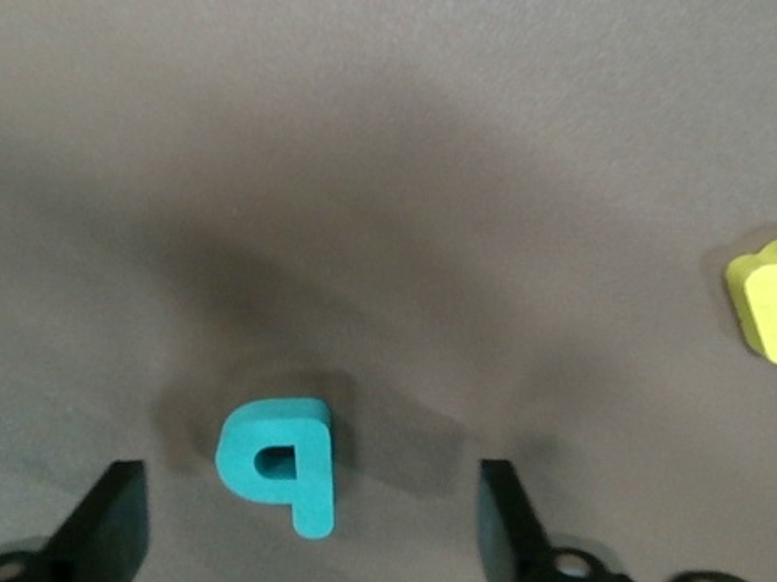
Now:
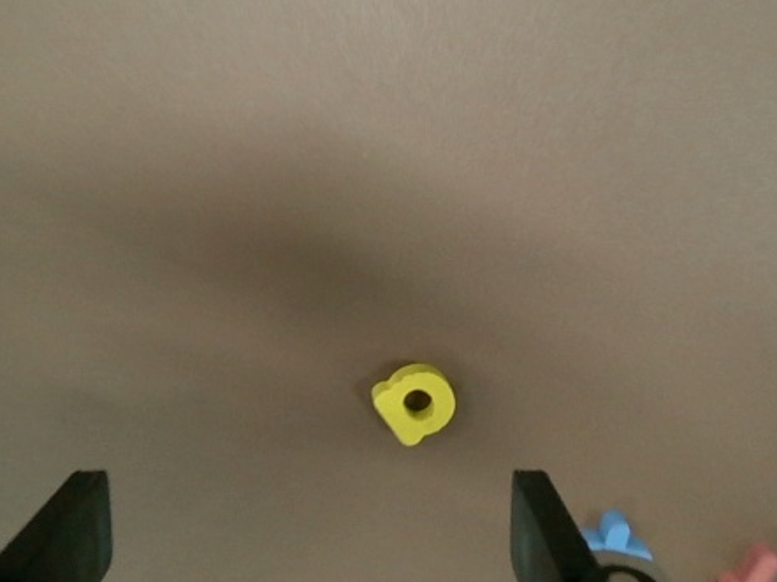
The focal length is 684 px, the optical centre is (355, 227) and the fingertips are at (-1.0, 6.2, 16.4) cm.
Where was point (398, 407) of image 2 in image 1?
out of view
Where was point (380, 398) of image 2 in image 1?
[754, 279]
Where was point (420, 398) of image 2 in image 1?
out of view
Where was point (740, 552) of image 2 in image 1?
out of view
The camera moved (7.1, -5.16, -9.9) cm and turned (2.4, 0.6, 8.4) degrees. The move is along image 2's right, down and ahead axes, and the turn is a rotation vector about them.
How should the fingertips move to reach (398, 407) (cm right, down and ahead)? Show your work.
Match in image 1: out of view, so can't triangulate
Estimated depth ~ 23.2 cm
Right of the camera = (x - centre x) * depth / focal length = (398 - 355) * 23.2 / 684 = 1.5 cm
Down from the camera = (y - centre y) * depth / focal length = (407 - 227) * 23.2 / 684 = 6.1 cm
Offset = (right, down, depth) - fingertips = (1.5, 6.1, 23.2) - (-1.0, 6.2, 16.4) = (2.5, -0.1, 6.8) cm
Between the fingers? no
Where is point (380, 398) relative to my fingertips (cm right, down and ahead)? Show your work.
Match in image 1: (754, 279)
Lens distortion: small
With the camera's turn undone = (754, 279) rotated by (-2.4, -0.6, -8.4) degrees = (751, 249)
Shift in x = 751 - 380 = 371 px
Pixels from centre = 751 - 355 = 396 px
Depth = (focal length * move right - pixels from centre * move ahead) / shift = (684 * 7.1 - 396 * (-9.9)) / 371 = (4856.4 - (-3920.4)) / 371 = 8776.8 / 371 = 23.7 cm
Right of the camera = (x - centre x) * depth / focal length = (380 - 355) * 23.7 / 684 = 0.9 cm
Down from the camera = (y - centre y) * depth / focal length = (398 - 227) * 23.7 / 684 = 5.9 cm
Offset = (right, down, depth) - fingertips = (0.9, 5.9, 23.7) - (-1.0, 6.2, 16.4) = (1.9, -0.3, 7.3) cm
Between the fingers? no
